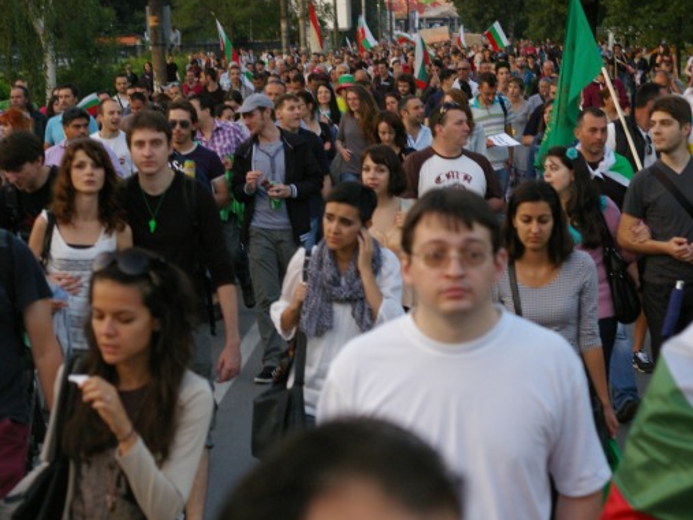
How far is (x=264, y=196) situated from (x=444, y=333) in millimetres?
6240

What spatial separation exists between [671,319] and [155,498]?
3188 millimetres

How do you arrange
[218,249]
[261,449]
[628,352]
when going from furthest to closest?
[628,352], [218,249], [261,449]

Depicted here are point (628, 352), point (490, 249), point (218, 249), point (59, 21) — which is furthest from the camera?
point (59, 21)

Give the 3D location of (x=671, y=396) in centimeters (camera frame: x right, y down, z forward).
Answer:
(80, 33, 344)

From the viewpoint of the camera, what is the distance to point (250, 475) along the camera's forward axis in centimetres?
155

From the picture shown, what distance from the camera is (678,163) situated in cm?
766

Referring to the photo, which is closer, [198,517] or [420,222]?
[420,222]

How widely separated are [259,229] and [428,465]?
27.3 feet

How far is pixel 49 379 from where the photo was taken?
16.5 ft

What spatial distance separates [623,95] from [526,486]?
13172 mm

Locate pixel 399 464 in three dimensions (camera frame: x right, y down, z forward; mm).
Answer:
(56, 216, 1492)

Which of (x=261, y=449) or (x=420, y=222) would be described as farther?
(x=261, y=449)

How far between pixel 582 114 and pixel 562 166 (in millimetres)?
1958

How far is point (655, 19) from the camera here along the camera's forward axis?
35227 millimetres

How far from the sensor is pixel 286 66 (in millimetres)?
31216

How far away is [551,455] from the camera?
3640 mm

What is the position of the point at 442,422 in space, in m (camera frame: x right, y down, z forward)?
(0.23, 0.40, 3.46)

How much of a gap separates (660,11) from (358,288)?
31.1 m

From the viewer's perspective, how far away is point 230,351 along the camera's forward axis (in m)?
6.38

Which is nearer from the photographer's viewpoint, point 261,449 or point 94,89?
point 261,449

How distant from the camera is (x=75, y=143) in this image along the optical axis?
6505mm

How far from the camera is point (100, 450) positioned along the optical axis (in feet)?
13.5
